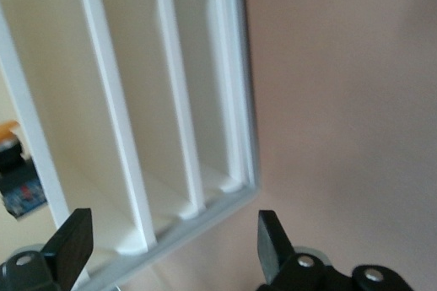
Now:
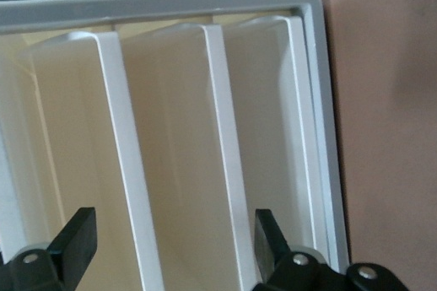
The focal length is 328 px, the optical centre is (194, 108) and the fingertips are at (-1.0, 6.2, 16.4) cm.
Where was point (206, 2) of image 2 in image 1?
out of view
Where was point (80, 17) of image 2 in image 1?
out of view
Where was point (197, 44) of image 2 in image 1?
out of view
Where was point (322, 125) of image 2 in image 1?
[238, 48]
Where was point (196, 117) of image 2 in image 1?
[147, 41]
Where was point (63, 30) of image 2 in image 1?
out of view
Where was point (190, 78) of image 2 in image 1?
[141, 10]
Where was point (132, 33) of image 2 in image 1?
out of view
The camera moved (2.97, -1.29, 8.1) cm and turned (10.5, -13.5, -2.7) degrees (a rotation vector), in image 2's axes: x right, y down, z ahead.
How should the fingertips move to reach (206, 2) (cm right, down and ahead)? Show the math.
In image 1: out of view, so can't triangulate
Depth ≈ 19.8 cm
Right of the camera = (x - centre x) × depth / focal length = (206 - 194) × 19.8 / 328 = 0.7 cm
Down from the camera = (y - centre y) × depth / focal length = (2 - 108) × 19.8 / 328 = -6.4 cm
From the fingertips = (right, down, depth) - fingertips = (0.7, -6.4, 19.8) - (-1.0, 6.2, 16.4) = (1.7, -12.6, 3.4) cm
Between the fingers? no
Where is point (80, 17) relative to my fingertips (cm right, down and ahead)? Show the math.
In image 1: out of view, so can't triangulate
Depth ≈ 17.0 cm
Right of the camera = (x - centre x) × depth / focal length = (80 - 194) × 17.0 / 328 = -5.9 cm
Down from the camera = (y - centre y) × depth / focal length = (17 - 108) × 17.0 / 328 = -4.7 cm
From the fingertips = (right, down, depth) - fingertips = (-5.9, -4.7, 17.0) - (-1.0, 6.2, 16.4) = (-4.9, -10.9, 0.6) cm
Between the fingers? no
